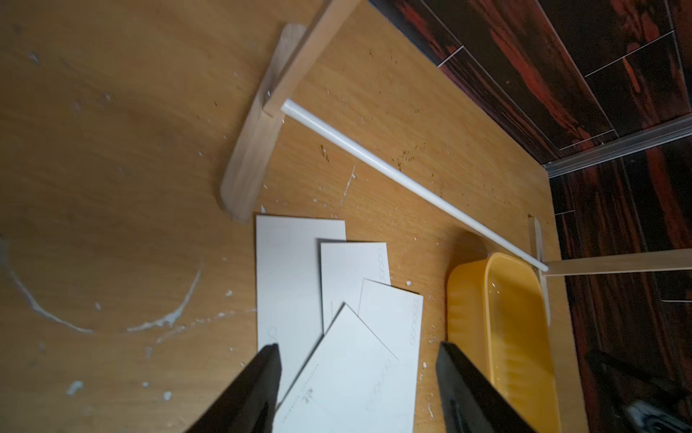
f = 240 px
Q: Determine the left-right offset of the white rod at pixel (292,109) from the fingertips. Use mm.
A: 63 to the left
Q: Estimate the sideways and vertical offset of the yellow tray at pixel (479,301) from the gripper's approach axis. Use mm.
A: 144 to the right, then 118 down
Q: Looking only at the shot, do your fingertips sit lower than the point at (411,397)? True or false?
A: False
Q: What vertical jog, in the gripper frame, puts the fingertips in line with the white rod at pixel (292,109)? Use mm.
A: 70 up
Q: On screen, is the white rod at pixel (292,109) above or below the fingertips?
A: Above
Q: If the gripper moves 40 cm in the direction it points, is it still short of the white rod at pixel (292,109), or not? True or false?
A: False
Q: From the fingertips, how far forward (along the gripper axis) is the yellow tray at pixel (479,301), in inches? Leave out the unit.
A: 5.8
